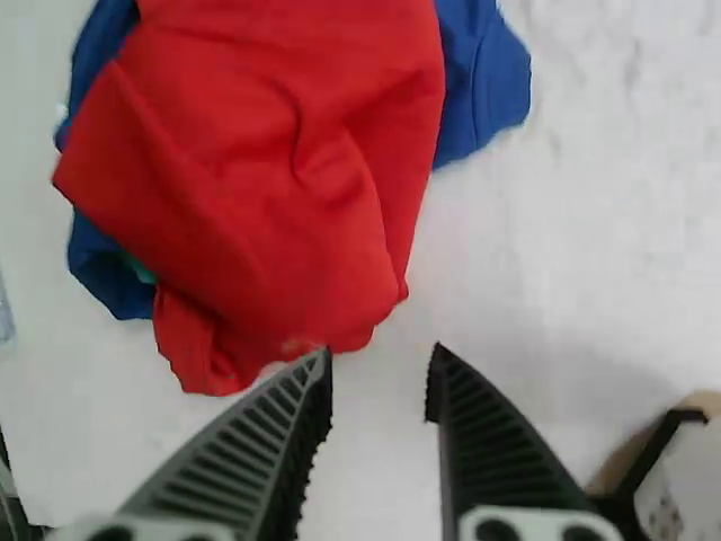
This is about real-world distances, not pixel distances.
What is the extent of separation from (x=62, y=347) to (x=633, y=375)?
1.168 feet

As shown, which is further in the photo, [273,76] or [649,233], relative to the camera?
[649,233]

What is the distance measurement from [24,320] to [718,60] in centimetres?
43.5

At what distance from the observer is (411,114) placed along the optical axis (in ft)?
0.704

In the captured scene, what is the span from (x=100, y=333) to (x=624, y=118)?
0.332 meters

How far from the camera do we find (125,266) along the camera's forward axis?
9.86 inches

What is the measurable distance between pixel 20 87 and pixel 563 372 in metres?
0.370

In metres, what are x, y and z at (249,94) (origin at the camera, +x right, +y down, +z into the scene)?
(-0.044, -0.069, 0.198)

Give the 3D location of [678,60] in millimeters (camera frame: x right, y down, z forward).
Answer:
(135, -90, 217)

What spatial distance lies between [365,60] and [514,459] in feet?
0.519

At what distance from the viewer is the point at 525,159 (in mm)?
241

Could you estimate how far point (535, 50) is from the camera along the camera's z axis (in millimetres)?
233

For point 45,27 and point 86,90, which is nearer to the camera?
point 86,90

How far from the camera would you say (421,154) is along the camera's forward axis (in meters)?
0.223

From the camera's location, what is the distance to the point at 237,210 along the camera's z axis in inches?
8.01

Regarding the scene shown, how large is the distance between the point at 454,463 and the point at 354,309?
12.2cm

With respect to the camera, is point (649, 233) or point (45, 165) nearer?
point (649, 233)

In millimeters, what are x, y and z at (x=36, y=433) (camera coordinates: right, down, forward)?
(-242, 121, 379)

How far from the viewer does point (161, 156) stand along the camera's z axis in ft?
0.643

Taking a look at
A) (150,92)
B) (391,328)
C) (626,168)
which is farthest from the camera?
(391,328)

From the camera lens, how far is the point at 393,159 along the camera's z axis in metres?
0.222

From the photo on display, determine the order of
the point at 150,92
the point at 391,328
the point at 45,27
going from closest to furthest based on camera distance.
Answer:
1. the point at 150,92
2. the point at 391,328
3. the point at 45,27

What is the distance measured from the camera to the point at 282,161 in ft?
0.691
